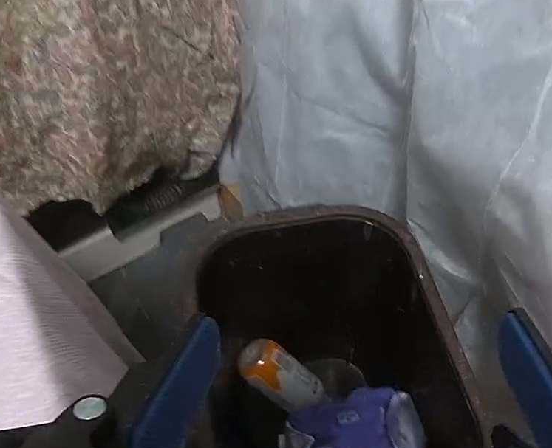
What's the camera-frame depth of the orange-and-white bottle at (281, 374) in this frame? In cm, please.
51.6 centimeters
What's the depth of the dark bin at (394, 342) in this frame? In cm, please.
46.2 centimeters
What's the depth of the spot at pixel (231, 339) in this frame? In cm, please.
51.7 centimeters
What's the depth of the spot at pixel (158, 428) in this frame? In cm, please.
8.4 centimeters
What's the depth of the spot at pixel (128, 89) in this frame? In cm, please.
73.6 centimeters
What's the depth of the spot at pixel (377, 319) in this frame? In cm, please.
50.7 centimeters
